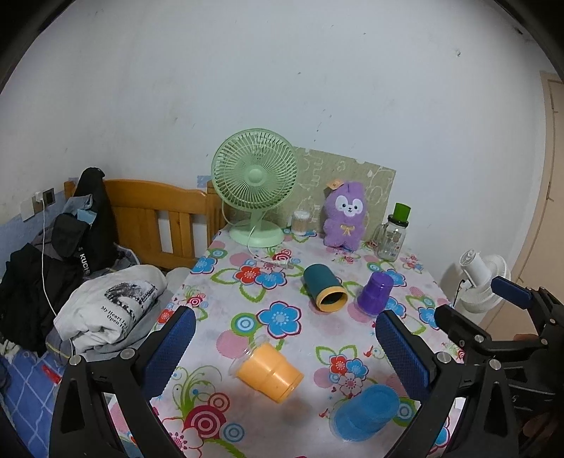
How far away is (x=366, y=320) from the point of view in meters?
0.41

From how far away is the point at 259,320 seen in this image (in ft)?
1.24

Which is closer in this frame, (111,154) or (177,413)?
(177,413)

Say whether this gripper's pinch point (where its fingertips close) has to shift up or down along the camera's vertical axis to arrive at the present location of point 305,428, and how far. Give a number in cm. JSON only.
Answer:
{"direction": "down", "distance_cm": 20.4}

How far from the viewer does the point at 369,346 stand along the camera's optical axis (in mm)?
345

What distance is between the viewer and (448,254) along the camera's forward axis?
78.6cm

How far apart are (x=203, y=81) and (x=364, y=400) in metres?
0.89

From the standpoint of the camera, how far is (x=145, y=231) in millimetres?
772

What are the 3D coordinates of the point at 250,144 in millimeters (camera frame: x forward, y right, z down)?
(462, -77, -236)

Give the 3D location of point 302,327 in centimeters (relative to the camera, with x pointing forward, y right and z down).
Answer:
(37.7, 3.5, 15.0)

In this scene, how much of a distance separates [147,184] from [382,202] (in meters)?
0.87

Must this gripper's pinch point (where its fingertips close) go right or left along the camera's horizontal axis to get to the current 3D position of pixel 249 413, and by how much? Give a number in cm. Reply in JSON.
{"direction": "left", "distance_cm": 4.5}

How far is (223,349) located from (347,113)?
28.27 inches

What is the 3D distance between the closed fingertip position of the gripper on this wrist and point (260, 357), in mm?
153

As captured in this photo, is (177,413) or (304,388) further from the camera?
(304,388)

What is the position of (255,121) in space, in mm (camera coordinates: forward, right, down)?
(612, -90, -398)

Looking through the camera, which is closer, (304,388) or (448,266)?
(304,388)

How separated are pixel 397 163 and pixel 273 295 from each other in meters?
0.61

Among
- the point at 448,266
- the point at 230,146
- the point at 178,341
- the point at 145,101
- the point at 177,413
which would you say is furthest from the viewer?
the point at 448,266

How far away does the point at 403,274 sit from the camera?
1.916 ft

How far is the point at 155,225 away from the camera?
2.506 ft

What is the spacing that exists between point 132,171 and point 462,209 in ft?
4.58

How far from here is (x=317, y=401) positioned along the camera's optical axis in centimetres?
24.7

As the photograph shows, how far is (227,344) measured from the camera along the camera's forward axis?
31.9 cm

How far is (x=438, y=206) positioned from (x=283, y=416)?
0.87 m

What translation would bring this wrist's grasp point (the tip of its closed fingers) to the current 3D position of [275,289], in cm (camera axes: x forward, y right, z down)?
(33.5, -1.6, 6.1)

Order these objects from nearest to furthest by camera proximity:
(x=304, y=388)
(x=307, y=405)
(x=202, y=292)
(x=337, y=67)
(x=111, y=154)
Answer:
(x=307, y=405), (x=304, y=388), (x=202, y=292), (x=337, y=67), (x=111, y=154)
